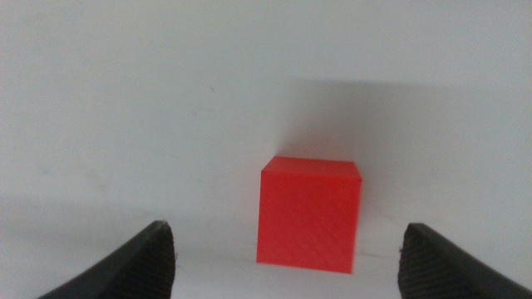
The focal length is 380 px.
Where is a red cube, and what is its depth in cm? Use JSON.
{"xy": [309, 187], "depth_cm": 17.8}
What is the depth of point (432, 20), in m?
0.219
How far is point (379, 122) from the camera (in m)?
0.229
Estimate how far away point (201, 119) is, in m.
0.243
